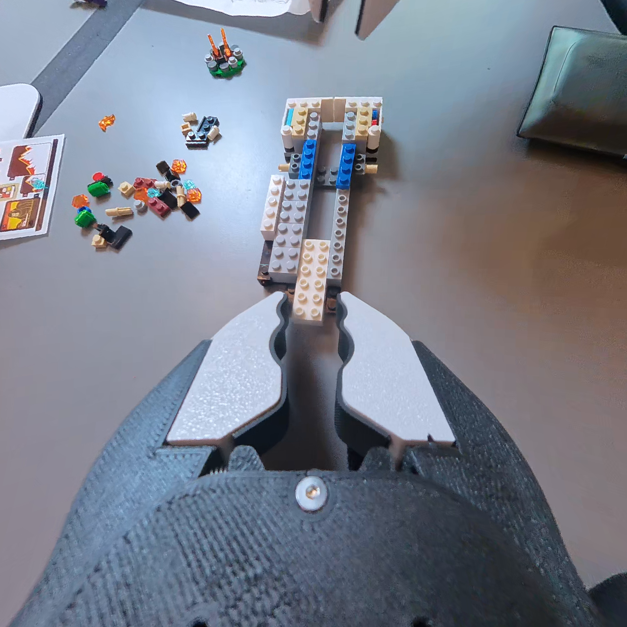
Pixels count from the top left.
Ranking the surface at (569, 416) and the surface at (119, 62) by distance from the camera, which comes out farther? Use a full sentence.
Between the surface at (569, 416) and the surface at (119, 62), the one lying at greater depth is the surface at (119, 62).
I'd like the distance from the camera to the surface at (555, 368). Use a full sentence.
The surface at (555, 368) appears at a camera distance of 130 mm.
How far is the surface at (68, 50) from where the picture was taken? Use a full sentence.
The camera is separated from the surface at (68, 50) by 257 mm.
